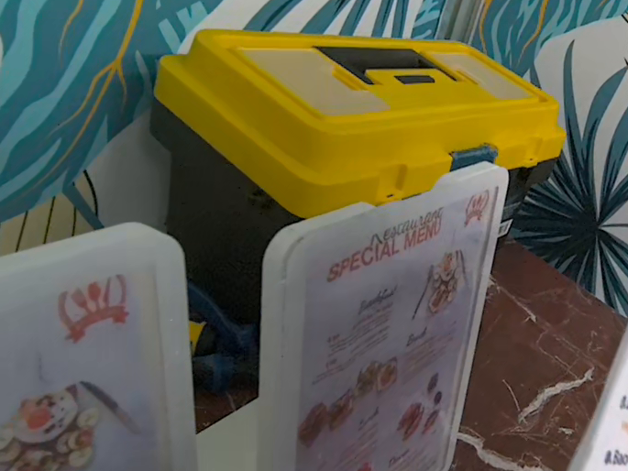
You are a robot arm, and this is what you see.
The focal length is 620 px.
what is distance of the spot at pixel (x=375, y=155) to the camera ~43.4 cm
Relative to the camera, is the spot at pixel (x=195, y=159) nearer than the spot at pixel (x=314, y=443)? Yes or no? No
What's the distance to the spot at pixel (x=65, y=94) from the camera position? ~52.4 cm
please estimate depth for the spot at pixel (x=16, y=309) ~20.2 cm
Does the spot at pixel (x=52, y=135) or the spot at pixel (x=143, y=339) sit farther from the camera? The spot at pixel (x=52, y=135)
